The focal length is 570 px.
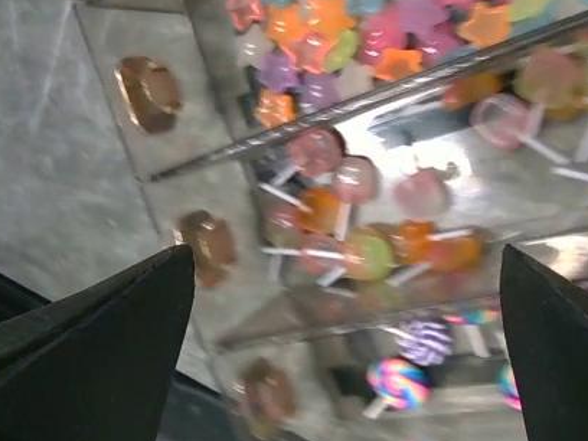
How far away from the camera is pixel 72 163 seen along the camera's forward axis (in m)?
0.371

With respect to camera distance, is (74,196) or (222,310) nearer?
(222,310)

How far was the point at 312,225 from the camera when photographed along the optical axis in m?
0.282

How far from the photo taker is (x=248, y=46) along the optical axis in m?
0.279

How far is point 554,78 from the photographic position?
0.642ft

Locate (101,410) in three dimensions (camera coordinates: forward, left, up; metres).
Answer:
(0.107, 0.034, -0.033)

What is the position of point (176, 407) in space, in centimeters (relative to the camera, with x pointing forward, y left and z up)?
(37.9, 7.4, -11.8)

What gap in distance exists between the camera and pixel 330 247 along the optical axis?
0.287 metres

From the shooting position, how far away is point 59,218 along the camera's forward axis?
39.3cm

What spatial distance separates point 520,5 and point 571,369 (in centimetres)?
16.3

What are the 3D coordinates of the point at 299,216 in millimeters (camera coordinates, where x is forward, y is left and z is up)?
(286, -3, 2)

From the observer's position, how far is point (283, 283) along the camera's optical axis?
1.022 ft

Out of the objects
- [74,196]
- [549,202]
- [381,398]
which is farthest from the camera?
[74,196]

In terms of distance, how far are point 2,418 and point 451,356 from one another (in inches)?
8.85

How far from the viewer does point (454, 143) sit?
0.787 ft

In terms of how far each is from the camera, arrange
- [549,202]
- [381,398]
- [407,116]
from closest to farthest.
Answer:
[549,202], [407,116], [381,398]

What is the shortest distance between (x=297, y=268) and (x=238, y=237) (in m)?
0.035

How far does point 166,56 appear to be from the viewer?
1.009 ft

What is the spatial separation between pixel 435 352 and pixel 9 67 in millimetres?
315

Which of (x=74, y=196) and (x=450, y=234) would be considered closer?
(x=450, y=234)

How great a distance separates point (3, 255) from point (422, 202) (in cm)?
32.5

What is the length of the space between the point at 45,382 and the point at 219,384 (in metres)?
0.189

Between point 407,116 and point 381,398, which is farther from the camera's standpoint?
point 381,398
